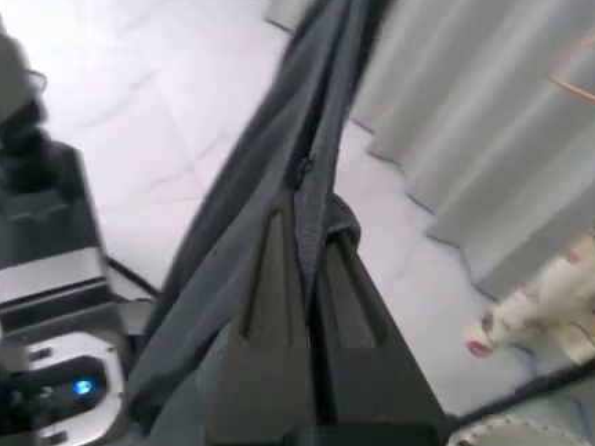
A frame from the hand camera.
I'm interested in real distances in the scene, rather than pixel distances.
measured distance point (187, 73) to point (475, 283) = 133 centimeters
measured depth of point (465, 78) = 149 centimeters
point (476, 332)/point (403, 272) farther from lens = point (403, 272)
